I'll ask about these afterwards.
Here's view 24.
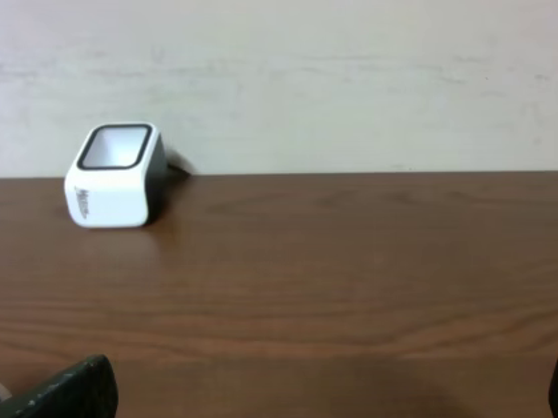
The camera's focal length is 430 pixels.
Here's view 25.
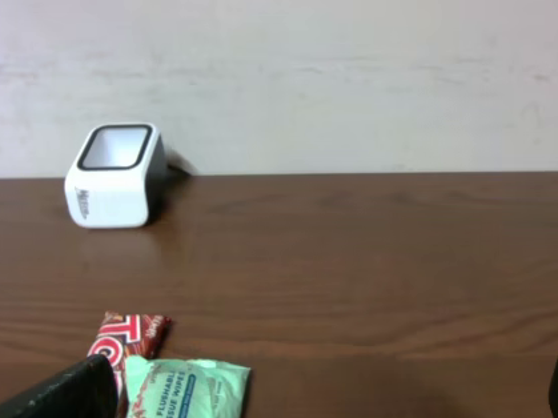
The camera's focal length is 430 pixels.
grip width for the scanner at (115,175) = 0.11 m
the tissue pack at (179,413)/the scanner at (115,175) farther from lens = the scanner
